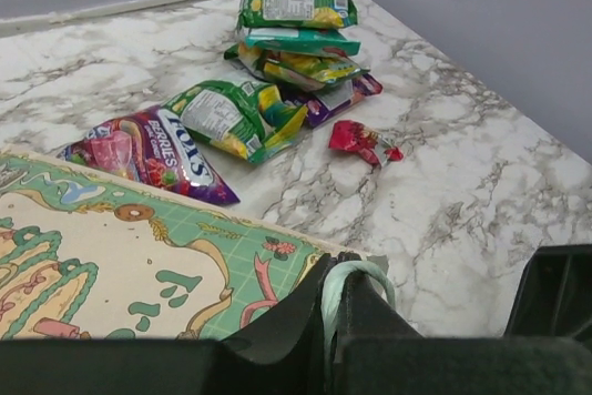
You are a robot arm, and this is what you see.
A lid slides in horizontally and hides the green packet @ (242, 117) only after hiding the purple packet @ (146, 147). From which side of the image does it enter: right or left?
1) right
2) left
2) left
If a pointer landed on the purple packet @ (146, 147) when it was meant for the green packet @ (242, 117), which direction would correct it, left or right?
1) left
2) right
2) right
